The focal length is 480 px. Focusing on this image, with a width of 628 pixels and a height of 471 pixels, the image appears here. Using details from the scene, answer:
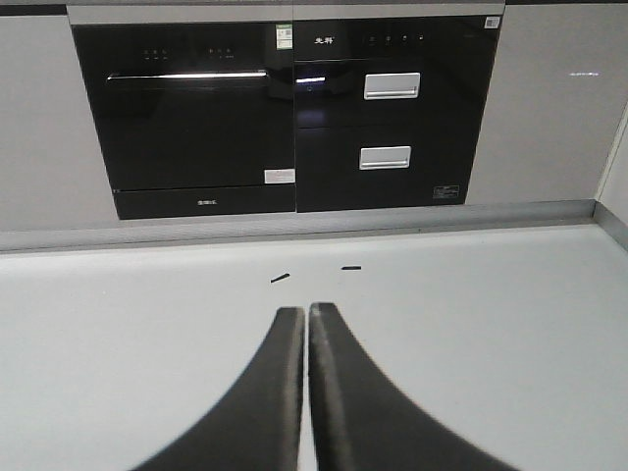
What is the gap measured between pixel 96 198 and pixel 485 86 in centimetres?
126.1

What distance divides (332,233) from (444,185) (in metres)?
0.44

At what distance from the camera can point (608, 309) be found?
1.50 metres

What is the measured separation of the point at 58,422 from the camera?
1.06 metres

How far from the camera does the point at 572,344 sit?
1.38 metres

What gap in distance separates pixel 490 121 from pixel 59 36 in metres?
1.30

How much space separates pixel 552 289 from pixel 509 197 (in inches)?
14.44

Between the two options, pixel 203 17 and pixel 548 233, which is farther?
pixel 548 233

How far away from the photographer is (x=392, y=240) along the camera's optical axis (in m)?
1.80

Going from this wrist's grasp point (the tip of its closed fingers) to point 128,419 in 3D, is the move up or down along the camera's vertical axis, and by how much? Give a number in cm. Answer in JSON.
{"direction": "down", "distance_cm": 41.0}

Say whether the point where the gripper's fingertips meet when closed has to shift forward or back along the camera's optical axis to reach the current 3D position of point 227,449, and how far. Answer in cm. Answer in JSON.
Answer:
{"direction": "back", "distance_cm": 5.3}

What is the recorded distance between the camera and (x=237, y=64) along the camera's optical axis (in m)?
1.43

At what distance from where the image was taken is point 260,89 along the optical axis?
58.24 inches

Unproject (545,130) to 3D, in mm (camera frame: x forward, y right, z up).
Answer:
(1659, 821, 285)

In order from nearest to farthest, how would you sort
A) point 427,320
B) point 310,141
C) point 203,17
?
1. point 203,17
2. point 427,320
3. point 310,141

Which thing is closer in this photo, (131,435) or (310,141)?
(131,435)

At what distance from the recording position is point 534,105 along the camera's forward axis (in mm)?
1606

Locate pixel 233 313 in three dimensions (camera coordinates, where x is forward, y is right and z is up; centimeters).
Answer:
(149.0, -21.0, -30.1)

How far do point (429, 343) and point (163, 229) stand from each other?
35.53 inches

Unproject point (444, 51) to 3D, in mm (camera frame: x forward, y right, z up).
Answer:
(1469, 429, 491)

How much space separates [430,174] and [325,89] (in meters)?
0.48

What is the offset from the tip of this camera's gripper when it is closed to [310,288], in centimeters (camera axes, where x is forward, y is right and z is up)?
(145.3, 2.8, -20.9)

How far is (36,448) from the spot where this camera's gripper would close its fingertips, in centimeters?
113.0

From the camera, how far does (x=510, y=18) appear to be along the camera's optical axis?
1434 millimetres

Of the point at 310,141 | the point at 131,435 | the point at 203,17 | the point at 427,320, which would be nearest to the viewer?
the point at 131,435

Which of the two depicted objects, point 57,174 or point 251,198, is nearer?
point 57,174

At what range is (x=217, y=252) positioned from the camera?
1.75 metres
